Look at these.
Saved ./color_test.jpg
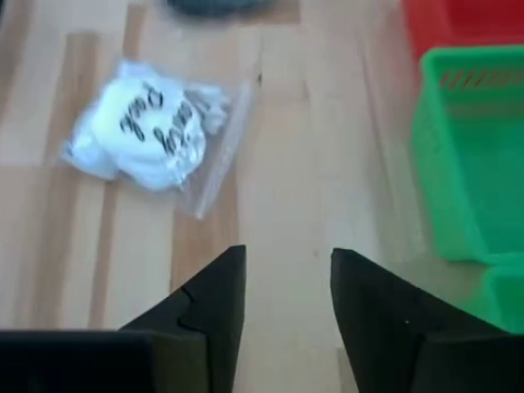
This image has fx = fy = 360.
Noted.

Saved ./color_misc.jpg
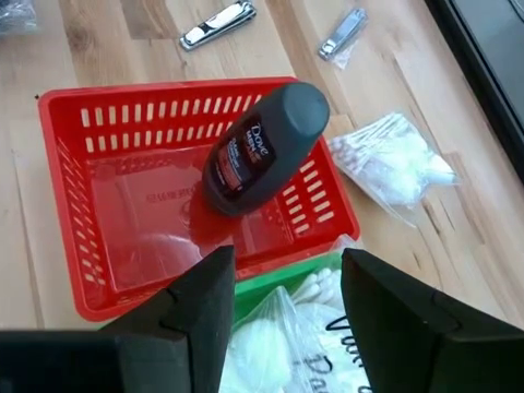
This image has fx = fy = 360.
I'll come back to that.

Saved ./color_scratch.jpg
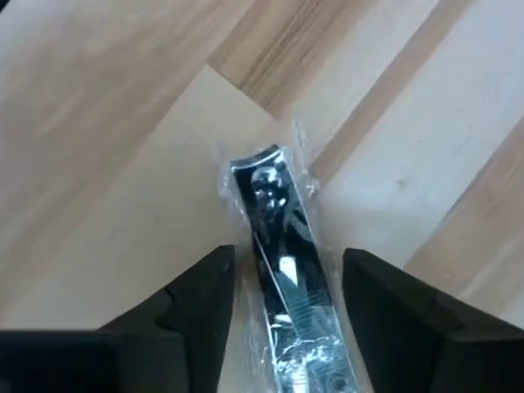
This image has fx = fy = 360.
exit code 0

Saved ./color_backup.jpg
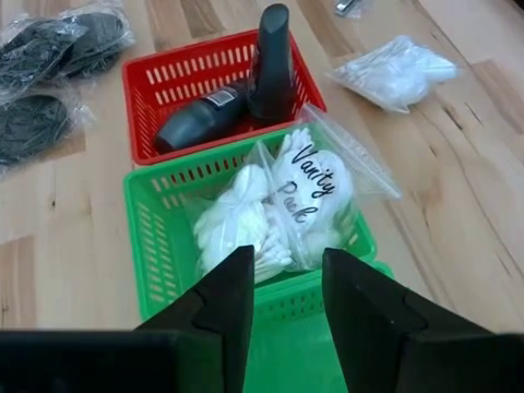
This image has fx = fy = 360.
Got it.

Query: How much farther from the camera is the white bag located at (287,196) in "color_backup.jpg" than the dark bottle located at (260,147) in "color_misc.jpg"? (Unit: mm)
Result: 75
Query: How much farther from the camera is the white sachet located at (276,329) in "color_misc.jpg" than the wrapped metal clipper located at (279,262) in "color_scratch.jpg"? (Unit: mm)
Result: 68
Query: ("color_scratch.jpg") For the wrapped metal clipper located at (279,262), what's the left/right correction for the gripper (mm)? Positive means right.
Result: -3
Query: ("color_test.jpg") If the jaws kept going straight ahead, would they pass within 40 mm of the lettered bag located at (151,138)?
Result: no
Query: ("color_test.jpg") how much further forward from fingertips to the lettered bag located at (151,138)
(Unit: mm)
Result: 107
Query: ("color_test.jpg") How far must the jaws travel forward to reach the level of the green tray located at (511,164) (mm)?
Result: 120
